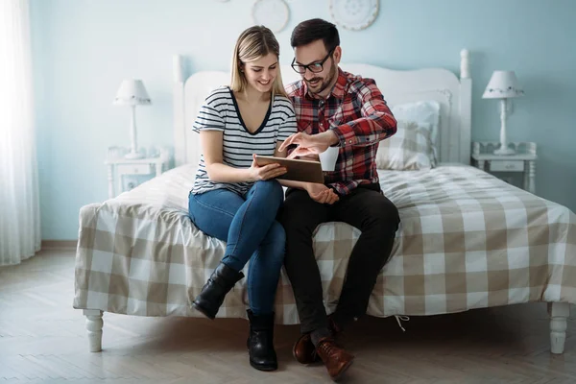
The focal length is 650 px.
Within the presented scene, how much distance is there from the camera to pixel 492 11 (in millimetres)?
4004

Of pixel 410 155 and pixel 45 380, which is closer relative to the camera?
pixel 45 380

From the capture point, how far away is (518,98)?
405 cm

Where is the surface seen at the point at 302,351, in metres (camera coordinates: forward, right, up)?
(2.18, 0.05, -0.53)

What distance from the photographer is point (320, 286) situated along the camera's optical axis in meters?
2.16

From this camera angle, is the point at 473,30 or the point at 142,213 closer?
the point at 142,213

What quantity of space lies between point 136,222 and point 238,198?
38 centimetres

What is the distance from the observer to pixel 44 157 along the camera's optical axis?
4.24 meters

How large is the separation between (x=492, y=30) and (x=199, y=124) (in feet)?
8.05

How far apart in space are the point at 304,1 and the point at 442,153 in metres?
1.28

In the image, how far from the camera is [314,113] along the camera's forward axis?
2469mm

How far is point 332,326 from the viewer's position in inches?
86.1

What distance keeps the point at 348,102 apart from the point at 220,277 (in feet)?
2.69

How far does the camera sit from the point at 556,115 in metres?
4.05

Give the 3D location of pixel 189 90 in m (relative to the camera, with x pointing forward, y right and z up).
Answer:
(4.17, -0.63, 0.64)

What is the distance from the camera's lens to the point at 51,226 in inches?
169

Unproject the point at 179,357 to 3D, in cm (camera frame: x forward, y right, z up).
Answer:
(232, -39, -59)

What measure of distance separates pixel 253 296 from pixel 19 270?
6.52 feet

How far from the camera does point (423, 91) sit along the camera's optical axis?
4043 mm

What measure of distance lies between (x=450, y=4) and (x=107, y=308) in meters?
2.84
